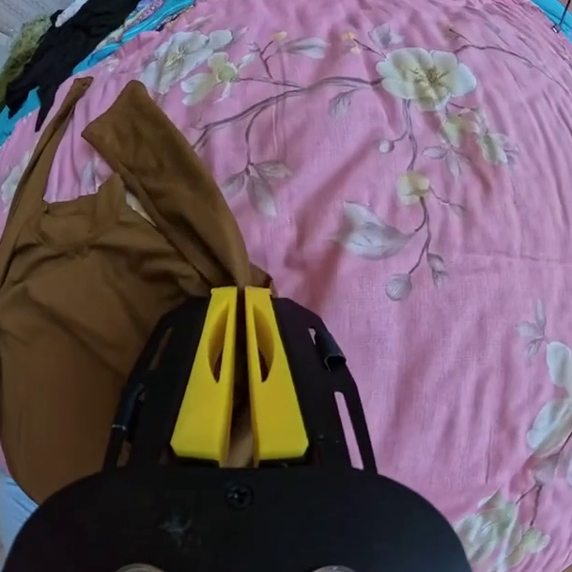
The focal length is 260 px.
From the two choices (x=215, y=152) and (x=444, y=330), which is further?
(x=215, y=152)

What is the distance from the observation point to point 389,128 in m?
0.188

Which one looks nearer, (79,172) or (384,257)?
(384,257)

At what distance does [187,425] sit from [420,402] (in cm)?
16.2

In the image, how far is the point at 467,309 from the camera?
16.6 cm

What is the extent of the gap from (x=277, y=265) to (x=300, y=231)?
2.9 cm

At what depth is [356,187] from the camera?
18.5 cm

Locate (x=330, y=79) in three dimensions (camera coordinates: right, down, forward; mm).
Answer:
(47, -183, 195)

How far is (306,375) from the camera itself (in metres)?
0.079

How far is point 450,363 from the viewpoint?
162 mm

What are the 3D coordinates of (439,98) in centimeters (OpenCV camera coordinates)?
(14.6, -16.5, 18.3)

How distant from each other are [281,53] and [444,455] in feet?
1.229

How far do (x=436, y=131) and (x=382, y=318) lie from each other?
0.535ft

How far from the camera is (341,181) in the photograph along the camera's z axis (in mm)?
187

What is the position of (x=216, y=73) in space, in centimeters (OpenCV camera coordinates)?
(-6.2, -22.1, 21.5)

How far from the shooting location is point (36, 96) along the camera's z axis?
35.1 centimetres

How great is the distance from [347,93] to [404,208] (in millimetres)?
112

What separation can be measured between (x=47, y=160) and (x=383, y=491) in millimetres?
501

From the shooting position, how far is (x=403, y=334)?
17.0cm

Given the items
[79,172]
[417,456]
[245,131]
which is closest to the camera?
[417,456]

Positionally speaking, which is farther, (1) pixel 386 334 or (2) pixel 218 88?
(2) pixel 218 88

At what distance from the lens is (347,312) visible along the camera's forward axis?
0.176 metres

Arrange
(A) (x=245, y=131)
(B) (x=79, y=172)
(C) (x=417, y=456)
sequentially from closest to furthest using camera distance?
(C) (x=417, y=456) → (A) (x=245, y=131) → (B) (x=79, y=172)
